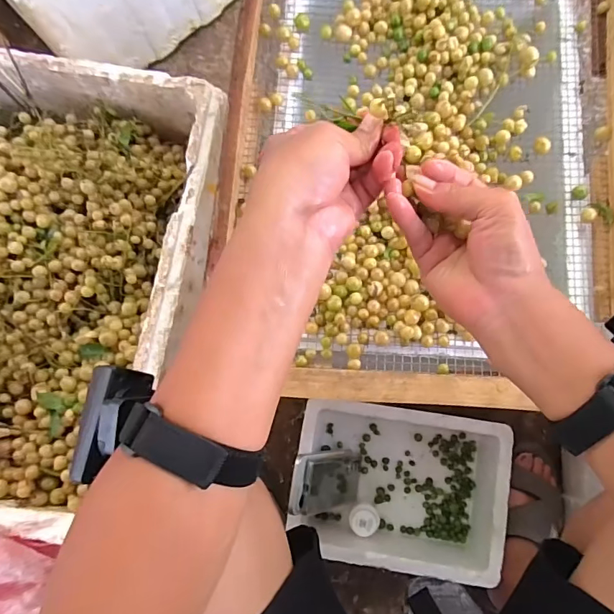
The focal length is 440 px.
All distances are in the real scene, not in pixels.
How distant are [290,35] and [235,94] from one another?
4.53 inches

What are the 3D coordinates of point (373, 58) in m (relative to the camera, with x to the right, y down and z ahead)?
(0.088, -0.310, 0.569)

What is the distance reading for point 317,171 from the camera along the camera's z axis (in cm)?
26.5

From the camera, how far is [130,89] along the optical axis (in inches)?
24.91

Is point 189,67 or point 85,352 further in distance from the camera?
point 189,67

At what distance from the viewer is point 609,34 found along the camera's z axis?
20.37 inches

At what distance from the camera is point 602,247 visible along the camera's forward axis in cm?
47.9

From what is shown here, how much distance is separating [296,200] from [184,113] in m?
0.483

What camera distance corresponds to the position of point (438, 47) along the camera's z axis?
52.6 cm

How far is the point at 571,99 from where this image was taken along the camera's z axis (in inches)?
20.36

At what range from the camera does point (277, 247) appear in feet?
0.830

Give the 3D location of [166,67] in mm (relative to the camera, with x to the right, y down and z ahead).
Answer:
(-280, -488, 979)

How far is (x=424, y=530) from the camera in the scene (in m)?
0.684

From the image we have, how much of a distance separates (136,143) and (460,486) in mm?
728

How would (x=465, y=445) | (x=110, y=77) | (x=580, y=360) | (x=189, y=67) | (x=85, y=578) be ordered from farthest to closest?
(x=189, y=67)
(x=465, y=445)
(x=110, y=77)
(x=580, y=360)
(x=85, y=578)

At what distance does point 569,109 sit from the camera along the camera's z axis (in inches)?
20.28

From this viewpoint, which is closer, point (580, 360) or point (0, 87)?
point (580, 360)

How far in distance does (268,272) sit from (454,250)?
151 mm

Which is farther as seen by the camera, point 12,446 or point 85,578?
point 12,446

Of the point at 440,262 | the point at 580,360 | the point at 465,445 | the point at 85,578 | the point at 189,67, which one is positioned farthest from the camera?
the point at 189,67

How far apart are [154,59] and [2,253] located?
0.591m

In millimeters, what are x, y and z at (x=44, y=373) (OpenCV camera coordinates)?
(-309, 82, 555)

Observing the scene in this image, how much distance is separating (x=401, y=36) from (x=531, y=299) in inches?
17.01
